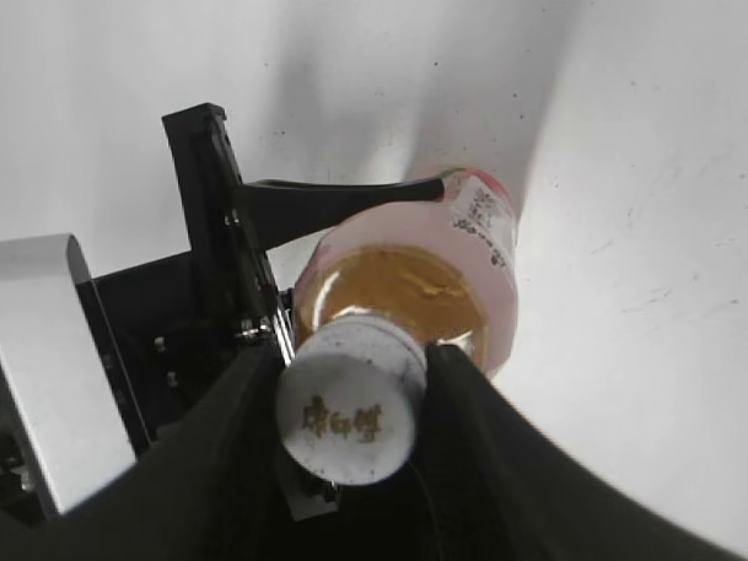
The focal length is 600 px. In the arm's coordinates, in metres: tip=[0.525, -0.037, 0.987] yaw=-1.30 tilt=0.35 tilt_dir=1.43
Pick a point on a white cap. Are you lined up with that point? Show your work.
White cap: at (349, 416)
Spot straight below the gripper: (352, 391)
Gap right in the picture ≈ 0.004 m
Gap up in the picture ≈ 0.003 m
Picture right, in the arm's axes = (cos(yaw), sin(yaw)) = (cos(-1.30), sin(-1.30)) = (0.267, -0.964)
Picture up, in the arm's axes = (-sin(yaw), cos(yaw)) = (0.964, 0.267)
Move = gap right × picture right + gap up × picture up = 0.004 × (0.267, -0.964) + 0.003 × (0.964, 0.267) = (0.004, -0.003) m
Target = tip + move = (0.525, -0.037) + (0.004, -0.003) = (0.529, -0.040) m
Distance to move = √(0.004² + (-0.003)²) = 0.005 m
Lined up (within 0.02 m)? 0.005 < 0.02, so yes
